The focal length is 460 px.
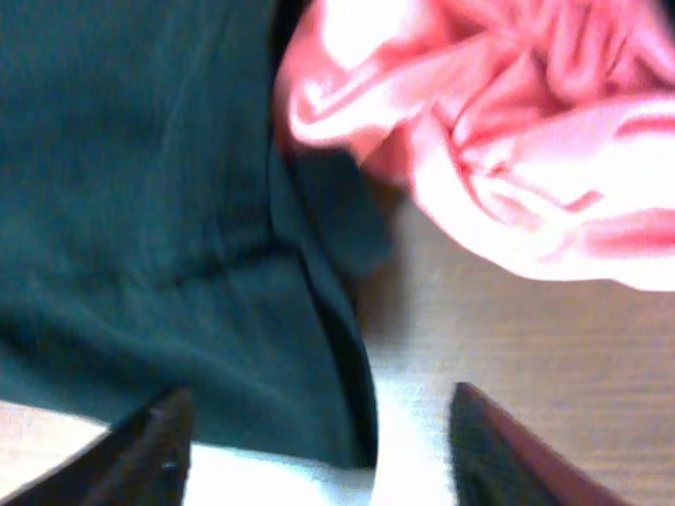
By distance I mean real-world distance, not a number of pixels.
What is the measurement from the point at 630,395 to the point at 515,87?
12.9 centimetres

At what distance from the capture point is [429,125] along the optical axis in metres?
0.143

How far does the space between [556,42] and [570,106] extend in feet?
0.057

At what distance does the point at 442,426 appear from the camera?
19.3 centimetres

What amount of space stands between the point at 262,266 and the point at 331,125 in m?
0.058

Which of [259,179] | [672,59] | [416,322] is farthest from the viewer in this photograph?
[416,322]

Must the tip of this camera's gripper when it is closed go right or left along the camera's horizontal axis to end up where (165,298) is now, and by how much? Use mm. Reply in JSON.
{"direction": "left", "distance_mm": 63}

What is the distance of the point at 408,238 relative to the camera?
0.565 ft

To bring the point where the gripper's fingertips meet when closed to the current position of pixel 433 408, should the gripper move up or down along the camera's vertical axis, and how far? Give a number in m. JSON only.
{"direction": "down", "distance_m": 0.030}

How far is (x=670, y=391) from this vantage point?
0.177 m

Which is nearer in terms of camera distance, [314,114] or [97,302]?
[314,114]

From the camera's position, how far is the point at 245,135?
0.155 metres

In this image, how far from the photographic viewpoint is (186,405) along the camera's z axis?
88mm

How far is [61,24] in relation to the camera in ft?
0.514

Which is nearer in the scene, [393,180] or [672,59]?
[672,59]

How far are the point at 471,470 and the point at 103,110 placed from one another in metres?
0.166

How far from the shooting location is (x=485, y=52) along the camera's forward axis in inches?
5.11

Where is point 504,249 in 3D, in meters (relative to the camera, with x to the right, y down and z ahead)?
(0.054, -0.001, 0.150)

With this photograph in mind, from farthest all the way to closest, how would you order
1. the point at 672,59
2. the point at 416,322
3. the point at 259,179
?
the point at 416,322 → the point at 259,179 → the point at 672,59

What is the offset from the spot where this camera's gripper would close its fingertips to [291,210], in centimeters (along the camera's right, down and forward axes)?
(-1.3, -4.9, 6.5)

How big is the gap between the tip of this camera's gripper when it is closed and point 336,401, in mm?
86

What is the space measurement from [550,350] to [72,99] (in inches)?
8.04

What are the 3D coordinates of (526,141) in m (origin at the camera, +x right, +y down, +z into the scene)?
(0.054, -0.032, 0.132)

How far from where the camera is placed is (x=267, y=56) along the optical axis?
0.145 m

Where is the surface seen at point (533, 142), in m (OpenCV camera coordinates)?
(0.056, -0.031, 0.131)

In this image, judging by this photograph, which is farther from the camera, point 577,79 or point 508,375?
point 508,375

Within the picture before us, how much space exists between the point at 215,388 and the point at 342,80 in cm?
13.1
